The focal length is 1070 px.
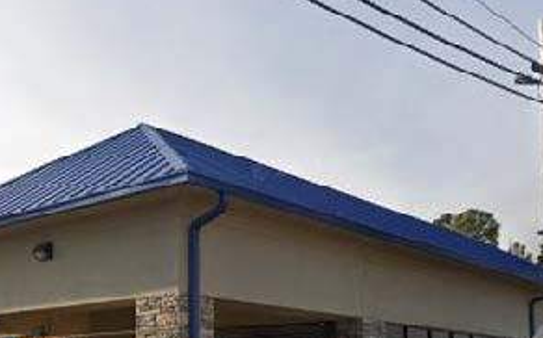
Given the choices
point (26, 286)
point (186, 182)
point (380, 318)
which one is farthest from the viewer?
point (380, 318)

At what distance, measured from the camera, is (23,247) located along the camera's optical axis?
15.6 m

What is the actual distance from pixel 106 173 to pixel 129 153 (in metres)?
0.99

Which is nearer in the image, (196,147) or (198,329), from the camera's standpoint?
(198,329)

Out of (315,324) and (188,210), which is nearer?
(188,210)

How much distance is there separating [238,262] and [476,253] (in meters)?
9.71

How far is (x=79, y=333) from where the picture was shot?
20707 mm

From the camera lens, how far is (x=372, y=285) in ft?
59.9

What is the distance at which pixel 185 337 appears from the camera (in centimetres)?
1318

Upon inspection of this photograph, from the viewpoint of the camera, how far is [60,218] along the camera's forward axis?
14.7 meters

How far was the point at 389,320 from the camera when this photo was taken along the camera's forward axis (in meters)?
18.7

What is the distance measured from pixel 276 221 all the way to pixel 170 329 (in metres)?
2.92

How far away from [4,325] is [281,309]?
6829mm

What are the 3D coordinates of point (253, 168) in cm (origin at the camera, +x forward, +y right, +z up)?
(1809, -30, 1)

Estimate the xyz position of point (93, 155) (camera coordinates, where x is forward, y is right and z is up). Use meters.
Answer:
(17.19, -2.88, 0.23)

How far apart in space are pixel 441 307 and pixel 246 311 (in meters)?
5.81

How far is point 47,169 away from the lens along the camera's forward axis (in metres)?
18.0

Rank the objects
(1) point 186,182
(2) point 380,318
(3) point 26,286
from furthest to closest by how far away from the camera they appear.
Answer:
(2) point 380,318, (3) point 26,286, (1) point 186,182

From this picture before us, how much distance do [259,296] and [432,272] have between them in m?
6.85

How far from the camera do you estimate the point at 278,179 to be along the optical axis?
18267 mm

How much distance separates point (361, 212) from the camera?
64.2 ft

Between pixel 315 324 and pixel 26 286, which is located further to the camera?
pixel 315 324

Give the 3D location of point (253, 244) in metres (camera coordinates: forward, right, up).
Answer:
(15.00, -0.25, -1.06)
